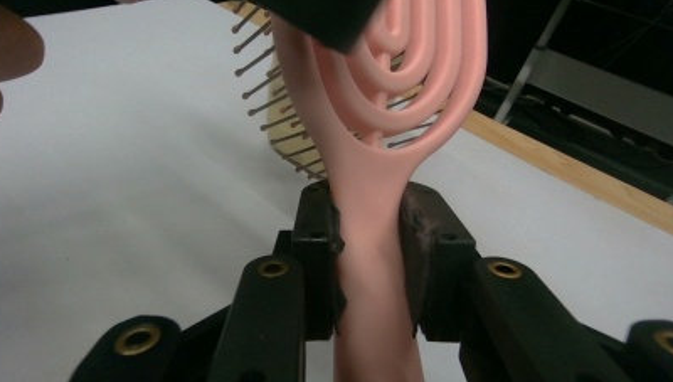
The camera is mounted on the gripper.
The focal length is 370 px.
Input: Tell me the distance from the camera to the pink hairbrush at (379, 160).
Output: Approximately 3.6 inches
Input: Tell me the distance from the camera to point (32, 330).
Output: Approximately 7.1 inches
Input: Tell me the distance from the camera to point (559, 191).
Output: Approximately 13.8 inches
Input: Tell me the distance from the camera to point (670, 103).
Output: Approximately 50.8 inches
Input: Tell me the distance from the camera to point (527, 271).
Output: Approximately 2.8 inches
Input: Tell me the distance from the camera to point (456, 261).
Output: Approximately 3.0 inches
